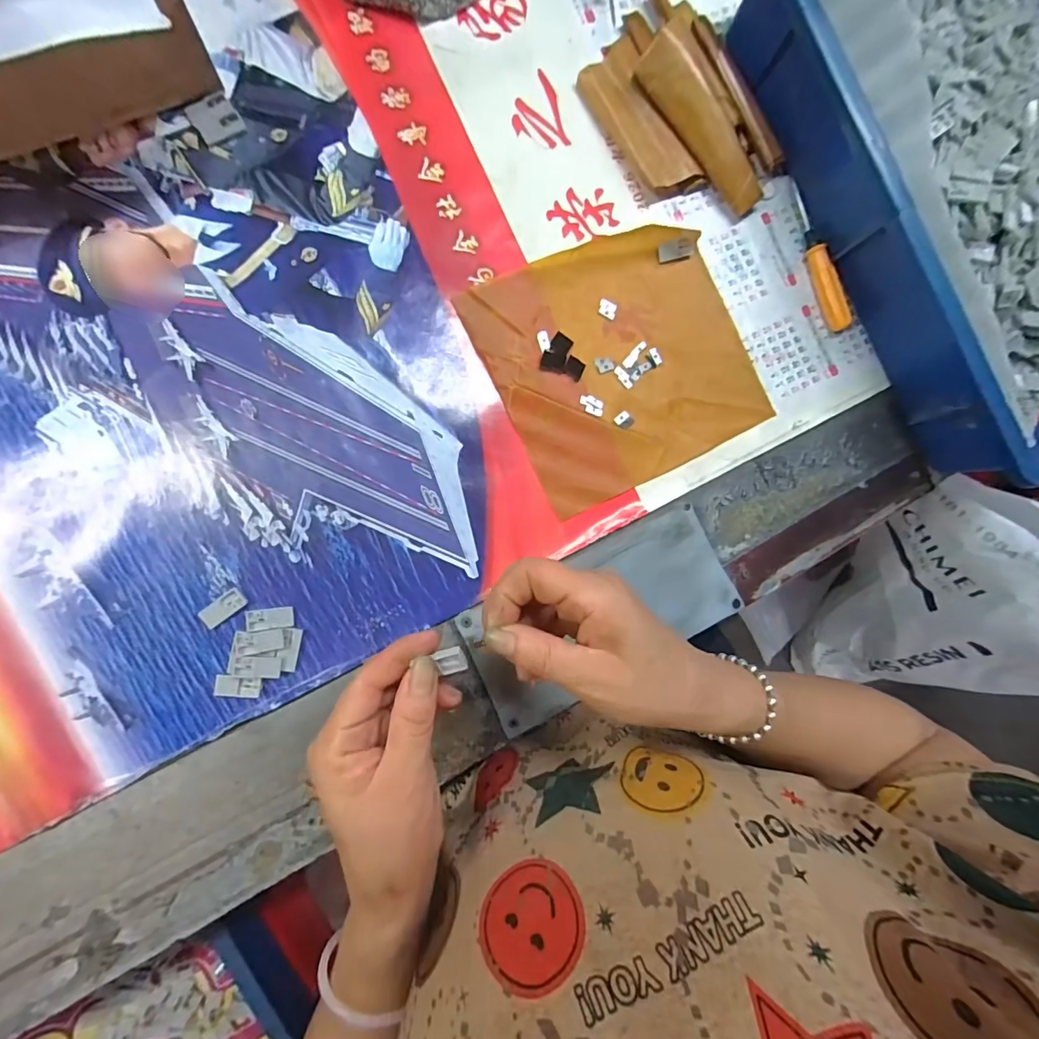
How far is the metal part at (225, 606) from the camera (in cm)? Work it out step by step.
Edges: (202, 623), (243, 594)
Physical span across the view ≈ 3.3 cm
Span in pixels = sqrt((243 - 202)^2 + (623 - 594)^2) = 50 px
Focal length ≈ 480 px
Distance = focal length * physical span / span in pixels = 480 * 3.3 / 50 = 31.7 cm
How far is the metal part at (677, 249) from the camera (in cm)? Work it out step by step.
Edges: (657, 255), (696, 245)
Physical span across the view ≈ 3.1 cm
Span in pixels = sqrt((696 - 657)^2 + (255 - 245)^2) = 40 px
Distance = focal length * physical span / span in pixels = 480 * 3.1 / 40 = 37.2 cm
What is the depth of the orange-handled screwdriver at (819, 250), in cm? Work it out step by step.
Edges: (793, 180), (851, 327)
Physical span across the view ≈ 12.8 cm
Span in pixels = sqrt((851 - 793)^2 + (327 - 180)^2) = 158 px
Distance = focal length * physical span / span in pixels = 480 * 12.8 / 158 = 38.9 cm
